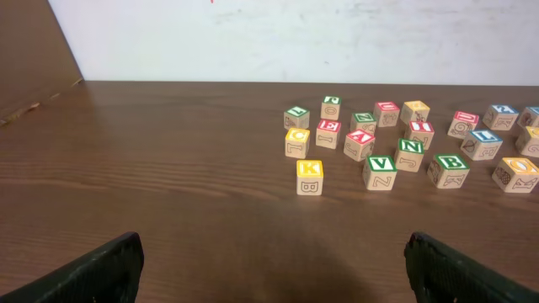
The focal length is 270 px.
Prompt: If the camera were centred on the green-faced cube seen at (296, 114) and should pan to centre the wooden block seen at (515, 176), which pan direction would be an error, right or left?
[1] right
[2] left
Response: 2

Prompt: For a vector drawn from the green-faced cube seen at (296, 114) to the wooden block seen at (515, 176) in image coordinates, does its horizontal component point right or left?
[1] right
[2] left
Response: 1

Prompt: Suppose the image is rotated 180 degrees. Which of the green-faced cube seen at (296, 114) or the wooden block seen at (515, 176) would end up nearer the top edge?
[1] the wooden block
[2] the green-faced cube
Response: 1

